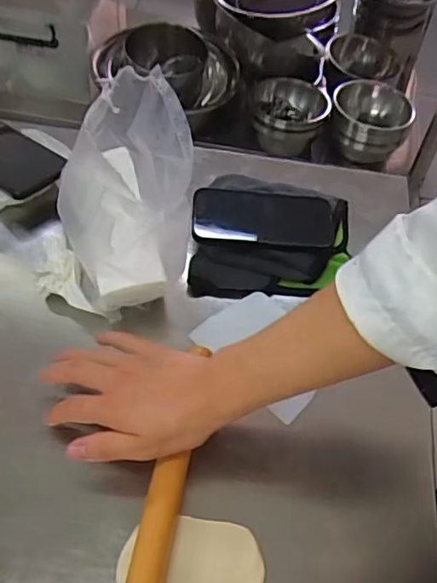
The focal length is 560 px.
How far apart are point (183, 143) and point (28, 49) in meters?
1.16

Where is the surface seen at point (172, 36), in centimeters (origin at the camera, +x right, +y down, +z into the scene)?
(-12.0, -67.2, 147.7)

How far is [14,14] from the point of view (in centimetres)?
141.2

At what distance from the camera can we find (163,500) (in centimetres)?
43.0

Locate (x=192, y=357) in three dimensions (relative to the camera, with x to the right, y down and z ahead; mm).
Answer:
(-21, 55, 463)

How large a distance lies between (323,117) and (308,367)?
4.089 ft

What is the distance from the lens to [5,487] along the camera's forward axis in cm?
46.0

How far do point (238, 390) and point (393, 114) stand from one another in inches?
53.80

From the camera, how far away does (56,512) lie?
17.73 inches

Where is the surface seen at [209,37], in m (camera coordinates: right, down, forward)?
(-0.022, -0.713, 1.568)

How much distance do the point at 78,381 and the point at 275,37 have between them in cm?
126.7

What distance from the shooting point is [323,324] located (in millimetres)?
372

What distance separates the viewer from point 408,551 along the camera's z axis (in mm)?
634

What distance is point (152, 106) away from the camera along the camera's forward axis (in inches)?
22.28

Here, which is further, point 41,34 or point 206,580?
point 41,34

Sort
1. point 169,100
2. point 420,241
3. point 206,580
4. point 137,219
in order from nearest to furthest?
point 420,241, point 206,580, point 137,219, point 169,100

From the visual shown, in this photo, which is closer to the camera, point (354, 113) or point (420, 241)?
point (420, 241)

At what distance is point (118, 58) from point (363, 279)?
1331 mm

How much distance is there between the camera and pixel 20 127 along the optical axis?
685mm

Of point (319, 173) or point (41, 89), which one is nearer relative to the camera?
point (319, 173)

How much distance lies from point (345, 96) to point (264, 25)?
0.29m

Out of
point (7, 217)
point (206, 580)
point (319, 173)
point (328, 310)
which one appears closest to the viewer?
point (328, 310)

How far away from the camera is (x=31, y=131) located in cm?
67.0
